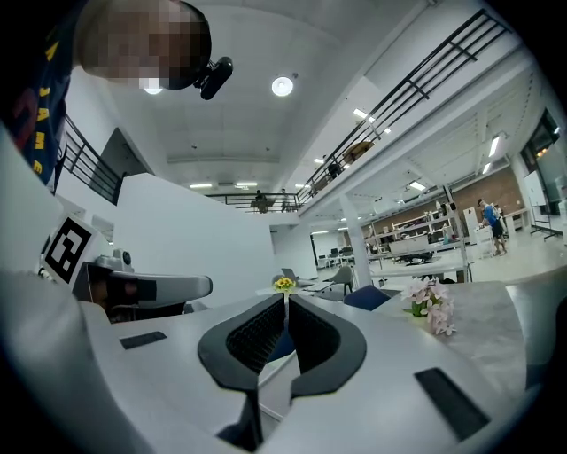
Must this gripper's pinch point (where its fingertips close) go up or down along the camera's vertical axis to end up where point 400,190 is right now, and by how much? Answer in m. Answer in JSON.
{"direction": "up", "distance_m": 1.303}

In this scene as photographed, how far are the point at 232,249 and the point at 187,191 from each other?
1.585 meters

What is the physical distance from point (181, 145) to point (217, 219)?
4268mm

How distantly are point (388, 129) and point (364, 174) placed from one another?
1.094 m

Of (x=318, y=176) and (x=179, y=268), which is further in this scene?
(x=318, y=176)

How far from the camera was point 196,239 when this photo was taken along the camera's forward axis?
227.0 cm

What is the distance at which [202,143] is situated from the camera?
163.36 inches

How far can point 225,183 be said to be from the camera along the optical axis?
20.594ft

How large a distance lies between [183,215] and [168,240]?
1.882 feet

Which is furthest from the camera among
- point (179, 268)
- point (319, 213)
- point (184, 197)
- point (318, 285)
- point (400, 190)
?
point (319, 213)

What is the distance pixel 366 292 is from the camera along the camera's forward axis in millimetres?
731

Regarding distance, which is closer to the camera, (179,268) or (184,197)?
(179,268)

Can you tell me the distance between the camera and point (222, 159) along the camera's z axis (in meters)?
5.057

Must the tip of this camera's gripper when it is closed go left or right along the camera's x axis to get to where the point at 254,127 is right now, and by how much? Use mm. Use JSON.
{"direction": "left", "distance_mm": 1041}

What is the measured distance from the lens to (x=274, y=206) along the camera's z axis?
5.171m

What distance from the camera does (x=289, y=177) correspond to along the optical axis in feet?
18.920

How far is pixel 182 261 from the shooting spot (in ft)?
6.692

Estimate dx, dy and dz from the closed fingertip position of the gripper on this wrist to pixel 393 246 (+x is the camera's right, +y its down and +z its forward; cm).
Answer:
(203.7, 24.1, 195.6)

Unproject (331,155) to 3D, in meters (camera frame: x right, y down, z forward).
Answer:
(1.341, -2.118, 3.352)

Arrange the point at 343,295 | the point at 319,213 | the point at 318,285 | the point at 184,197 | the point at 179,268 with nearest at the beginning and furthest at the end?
the point at 318,285 < the point at 343,295 < the point at 179,268 < the point at 184,197 < the point at 319,213

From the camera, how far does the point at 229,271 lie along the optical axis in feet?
7.973

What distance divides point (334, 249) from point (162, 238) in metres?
6.763

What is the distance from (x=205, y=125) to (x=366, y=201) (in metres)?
6.213

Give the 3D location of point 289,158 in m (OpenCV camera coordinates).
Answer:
(0.222, -3.055, 5.209)

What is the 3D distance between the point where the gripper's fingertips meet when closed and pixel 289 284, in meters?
1.226

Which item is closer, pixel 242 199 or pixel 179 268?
pixel 179 268

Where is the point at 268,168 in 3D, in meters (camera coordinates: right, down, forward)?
(-0.724, -3.026, 6.054)
